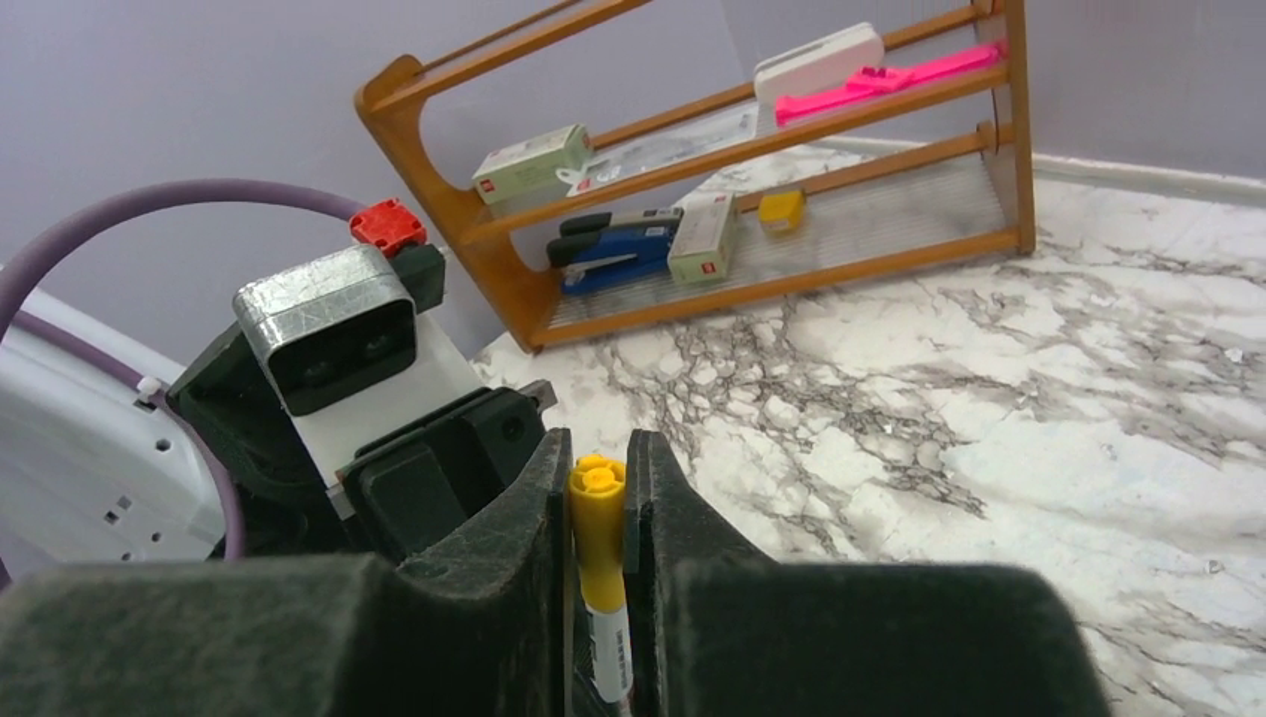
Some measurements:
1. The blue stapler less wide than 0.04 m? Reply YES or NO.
NO.
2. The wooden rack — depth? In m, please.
~0.632 m.
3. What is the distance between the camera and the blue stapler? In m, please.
~0.722 m.
